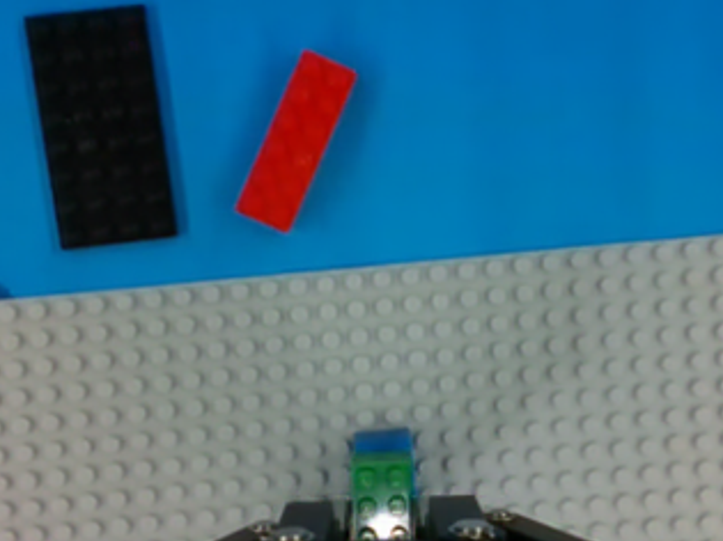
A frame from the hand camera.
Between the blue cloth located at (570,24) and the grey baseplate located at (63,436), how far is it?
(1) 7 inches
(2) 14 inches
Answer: (1) 7 inches
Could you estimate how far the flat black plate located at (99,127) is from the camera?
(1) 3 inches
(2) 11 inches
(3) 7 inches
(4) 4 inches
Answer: (2) 11 inches
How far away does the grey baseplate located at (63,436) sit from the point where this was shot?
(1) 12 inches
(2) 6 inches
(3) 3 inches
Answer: (1) 12 inches
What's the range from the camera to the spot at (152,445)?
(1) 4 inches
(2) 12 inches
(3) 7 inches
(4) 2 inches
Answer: (2) 12 inches
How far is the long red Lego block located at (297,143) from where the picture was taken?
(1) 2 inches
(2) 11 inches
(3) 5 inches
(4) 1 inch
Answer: (2) 11 inches
